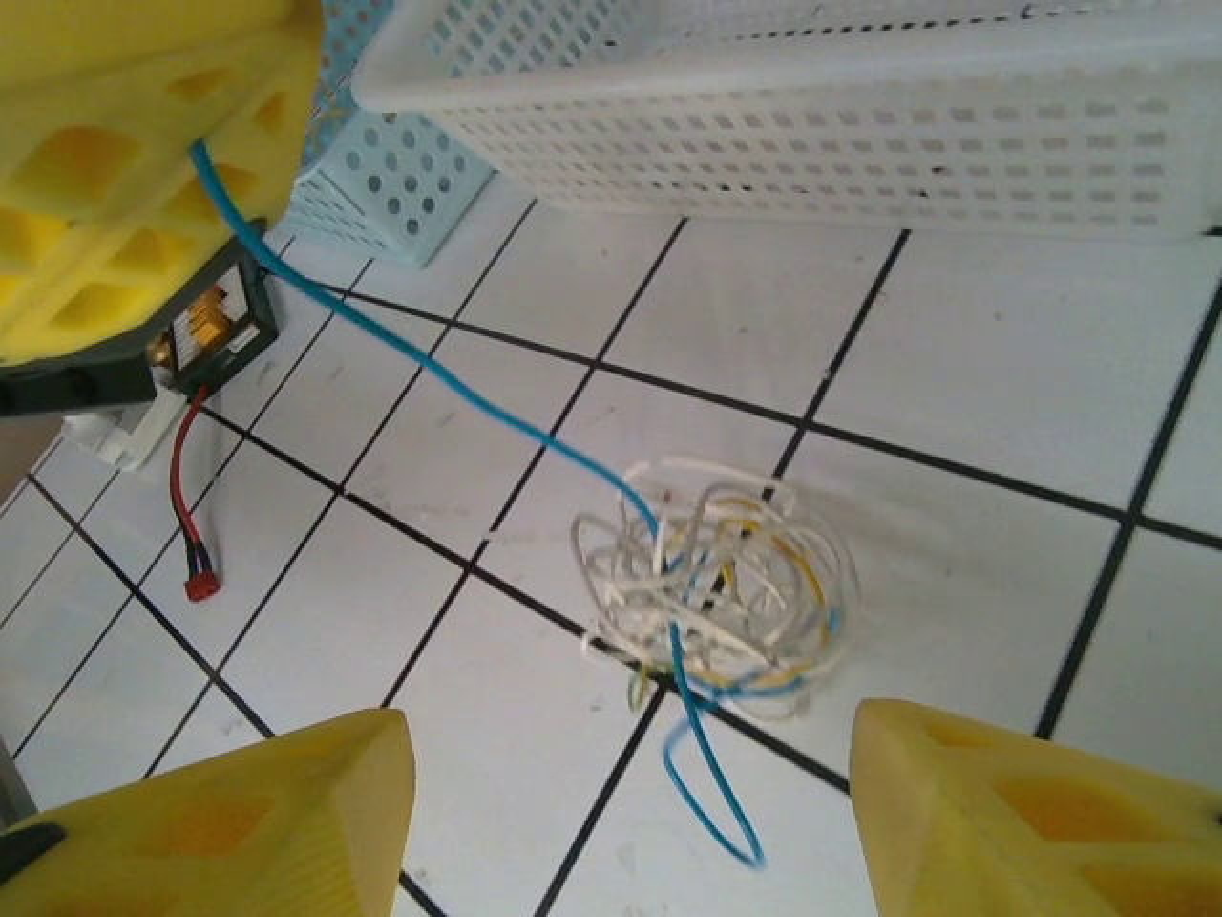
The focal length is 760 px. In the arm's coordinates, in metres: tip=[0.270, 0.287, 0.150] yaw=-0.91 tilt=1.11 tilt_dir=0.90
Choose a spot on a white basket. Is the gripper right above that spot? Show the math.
White basket: pixel (1020, 115)
Where the gripper would land: (856, 863)
Offset right in the image ≈ 0.087 m
Offset up in the image ≈ 0.157 m
Image right, in the arm's axes = (cos(yaw), sin(yaw)) = (cos(-0.91), sin(-0.91)) = (0.614, -0.790)
Image up, in the arm's axes = (-sin(yaw), cos(yaw)) = (0.790, 0.614)
Move = offset right * image right + offset up * image up = 0.087 * (0.614, -0.790) + 0.157 * (0.790, 0.614) = (0.177, 0.028) m
Goal = tip + move = (0.270, 0.287) + (0.177, 0.028) = (0.447, 0.315) m
Length of the move = sqrt(0.177^2 + 0.028^2) = 0.179 m
Lined up (within 0.02 m)? 0.179 >= 0.02, so no
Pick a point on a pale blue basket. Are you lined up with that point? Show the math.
Pale blue basket: pixel (384, 190)
Where the gripper would land: (856, 863)
Offset right in the image ≈ -0.166 m
Offset up in the image ≈ 0.306 m
Image right, in the arm's axes = (cos(yaw), sin(yaw)) = (cos(-0.91), sin(-0.91)) = (0.614, -0.790)
Image up, in the arm's axes = (-sin(yaw), cos(yaw)) = (0.790, 0.614)
Move = offset right * image right + offset up * image up = -0.166 * (0.614, -0.790) + 0.306 * (0.790, 0.614) = (0.140, 0.319) m
Goal = tip + move = (0.270, 0.287) + (0.140, 0.319) = (0.410, 0.606) m
Length of the move = sqrt(0.140^2 + 0.319^2) = 0.348 m
Lined up (within 0.02 m)? 0.348 >= 0.02, so no
